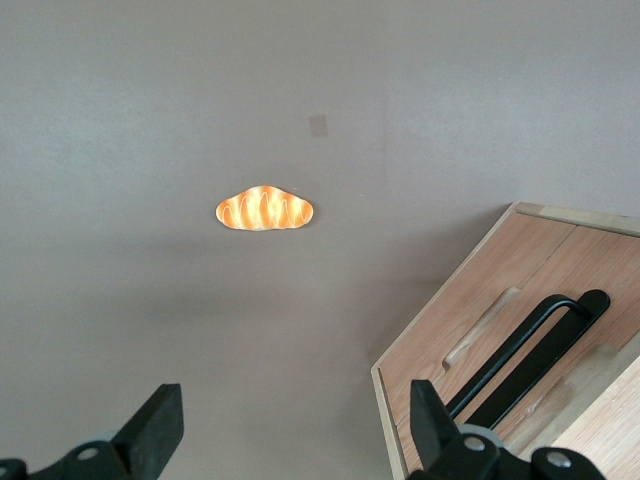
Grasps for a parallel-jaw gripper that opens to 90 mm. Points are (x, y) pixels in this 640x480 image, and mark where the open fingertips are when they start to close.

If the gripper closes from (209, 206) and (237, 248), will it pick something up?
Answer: No

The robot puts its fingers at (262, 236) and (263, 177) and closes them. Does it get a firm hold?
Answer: Yes

